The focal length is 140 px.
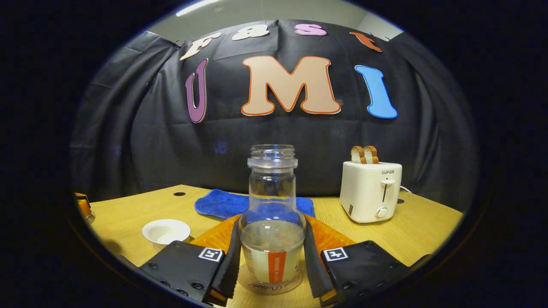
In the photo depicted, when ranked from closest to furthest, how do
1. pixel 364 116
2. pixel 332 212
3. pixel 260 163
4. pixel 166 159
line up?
pixel 260 163 < pixel 332 212 < pixel 364 116 < pixel 166 159

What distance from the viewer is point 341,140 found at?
1.485 feet

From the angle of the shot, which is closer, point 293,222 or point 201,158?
point 293,222

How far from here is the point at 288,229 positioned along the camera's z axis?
9.5cm

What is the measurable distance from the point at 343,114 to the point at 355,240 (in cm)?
45.7

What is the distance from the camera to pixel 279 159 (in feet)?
0.33

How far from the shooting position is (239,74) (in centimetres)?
47.6

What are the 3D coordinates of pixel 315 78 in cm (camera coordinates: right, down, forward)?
(16.0, -35.4, 43.5)

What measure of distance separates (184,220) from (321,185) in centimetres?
48.3

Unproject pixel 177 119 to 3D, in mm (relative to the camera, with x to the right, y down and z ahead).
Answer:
(-487, -218, 532)

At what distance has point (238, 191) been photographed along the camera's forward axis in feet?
1.83

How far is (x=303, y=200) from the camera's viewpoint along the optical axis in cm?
40.6

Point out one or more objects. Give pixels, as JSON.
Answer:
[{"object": "water bottle", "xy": [272, 218]}]

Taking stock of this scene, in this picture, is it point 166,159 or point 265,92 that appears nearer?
point 265,92

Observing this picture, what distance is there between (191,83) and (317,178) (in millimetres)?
779

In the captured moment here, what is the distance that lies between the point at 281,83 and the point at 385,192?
1.730 ft

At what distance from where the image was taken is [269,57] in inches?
17.61

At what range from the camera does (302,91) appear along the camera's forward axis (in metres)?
0.45
